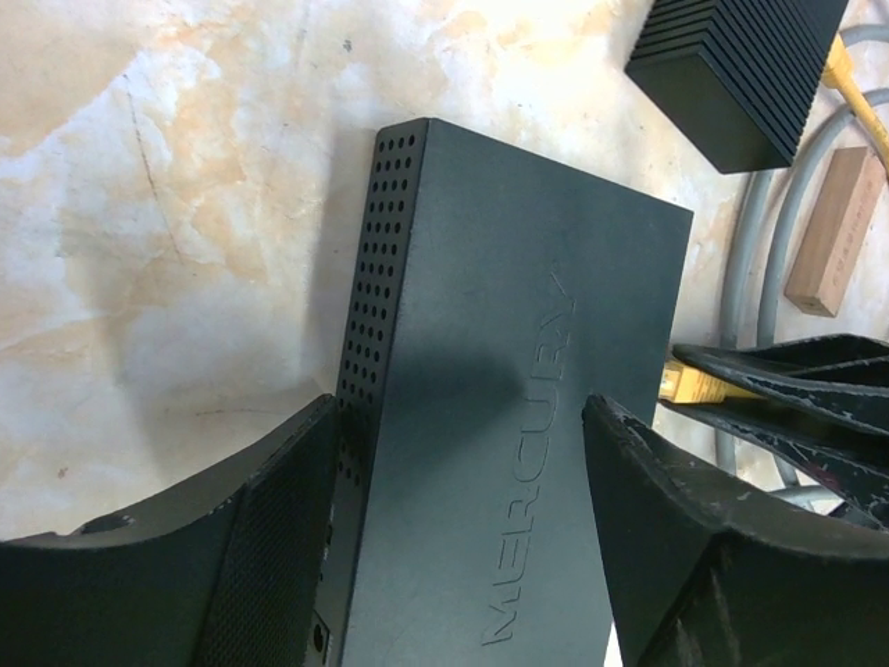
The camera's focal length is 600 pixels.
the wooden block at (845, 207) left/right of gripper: right
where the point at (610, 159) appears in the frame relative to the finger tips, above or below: above
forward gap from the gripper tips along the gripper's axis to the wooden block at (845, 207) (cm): 13
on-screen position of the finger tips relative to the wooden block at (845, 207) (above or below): below
